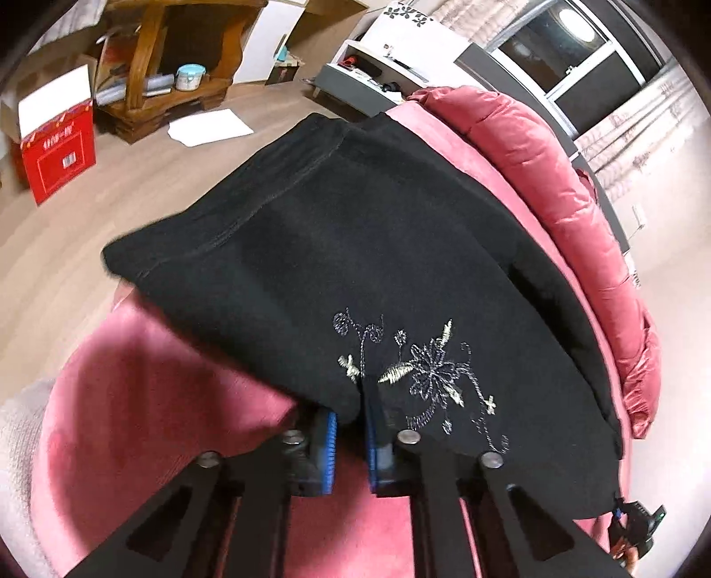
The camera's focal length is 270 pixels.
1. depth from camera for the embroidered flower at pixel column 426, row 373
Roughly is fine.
roughly 14 cm
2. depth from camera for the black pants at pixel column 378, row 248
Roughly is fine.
roughly 16 cm
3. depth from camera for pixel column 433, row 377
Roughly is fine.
roughly 15 cm
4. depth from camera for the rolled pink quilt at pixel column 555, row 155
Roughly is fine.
roughly 43 cm
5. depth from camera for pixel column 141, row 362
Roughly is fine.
roughly 9 cm
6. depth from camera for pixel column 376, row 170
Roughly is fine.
roughly 20 cm
